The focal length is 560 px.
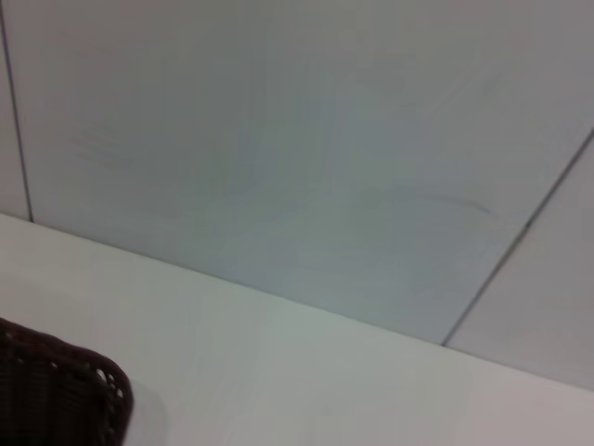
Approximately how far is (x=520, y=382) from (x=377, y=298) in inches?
6.25

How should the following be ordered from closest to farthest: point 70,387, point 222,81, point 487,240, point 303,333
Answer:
1. point 70,387
2. point 222,81
3. point 487,240
4. point 303,333

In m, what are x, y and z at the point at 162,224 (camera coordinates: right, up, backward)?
(-0.125, 0.000, -0.500)

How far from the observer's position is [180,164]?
44.8 cm

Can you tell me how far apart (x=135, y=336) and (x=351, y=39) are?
11.60 inches

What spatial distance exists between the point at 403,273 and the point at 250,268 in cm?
13.9

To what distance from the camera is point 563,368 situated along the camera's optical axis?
52.3 centimetres

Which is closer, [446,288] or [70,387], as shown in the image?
[70,387]

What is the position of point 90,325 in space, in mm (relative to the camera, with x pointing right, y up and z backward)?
(-176, -84, -470)

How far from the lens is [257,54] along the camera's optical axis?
14.57 inches

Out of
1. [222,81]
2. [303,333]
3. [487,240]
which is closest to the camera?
[222,81]

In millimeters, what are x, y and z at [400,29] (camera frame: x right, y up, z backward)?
(59, 117, -341)

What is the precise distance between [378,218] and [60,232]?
300 millimetres

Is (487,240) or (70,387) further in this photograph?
(487,240)

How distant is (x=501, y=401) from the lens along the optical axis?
511 millimetres

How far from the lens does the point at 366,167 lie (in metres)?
0.415

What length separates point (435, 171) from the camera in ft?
1.327

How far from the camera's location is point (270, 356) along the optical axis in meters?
0.489

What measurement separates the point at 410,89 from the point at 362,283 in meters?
0.195

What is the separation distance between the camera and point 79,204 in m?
0.503

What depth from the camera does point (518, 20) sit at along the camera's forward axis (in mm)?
324

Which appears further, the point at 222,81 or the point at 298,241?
the point at 298,241

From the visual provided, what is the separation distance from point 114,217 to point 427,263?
0.911ft
